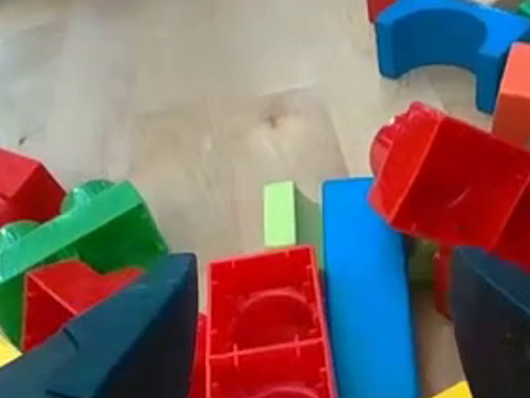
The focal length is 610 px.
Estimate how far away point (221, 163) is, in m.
0.27
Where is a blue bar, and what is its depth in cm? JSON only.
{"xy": [368, 319], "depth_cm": 17.0}
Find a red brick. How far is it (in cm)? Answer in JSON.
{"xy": [266, 357], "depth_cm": 15.2}
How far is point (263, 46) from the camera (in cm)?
32.4
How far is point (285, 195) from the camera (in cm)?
20.0
